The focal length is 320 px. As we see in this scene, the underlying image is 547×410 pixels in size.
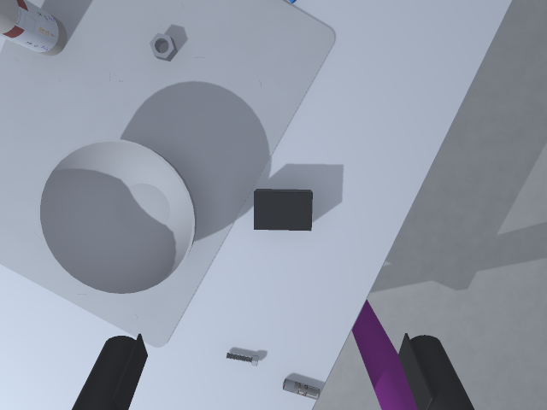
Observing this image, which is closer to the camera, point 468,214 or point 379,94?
point 379,94

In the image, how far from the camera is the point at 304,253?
1.396ft

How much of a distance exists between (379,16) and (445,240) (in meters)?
1.109

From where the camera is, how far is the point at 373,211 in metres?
0.414

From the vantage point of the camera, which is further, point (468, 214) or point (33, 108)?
point (468, 214)

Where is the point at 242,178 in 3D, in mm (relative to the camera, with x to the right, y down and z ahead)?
(-40, -33, 413)

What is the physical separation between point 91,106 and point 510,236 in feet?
4.774

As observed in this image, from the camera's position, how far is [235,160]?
0.410m

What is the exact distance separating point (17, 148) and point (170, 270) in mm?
263

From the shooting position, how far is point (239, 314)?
44.2 cm

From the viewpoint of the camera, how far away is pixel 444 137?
1.304ft

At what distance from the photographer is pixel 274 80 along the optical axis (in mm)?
394

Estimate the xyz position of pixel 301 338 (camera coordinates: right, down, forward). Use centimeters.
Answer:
(3.8, 18.4, 44.3)

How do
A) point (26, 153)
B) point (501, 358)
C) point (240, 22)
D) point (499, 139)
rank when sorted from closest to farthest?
point (240, 22) < point (26, 153) < point (499, 139) < point (501, 358)

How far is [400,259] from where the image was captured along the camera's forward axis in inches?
50.77

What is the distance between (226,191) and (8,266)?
0.320 meters

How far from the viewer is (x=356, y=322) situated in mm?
973
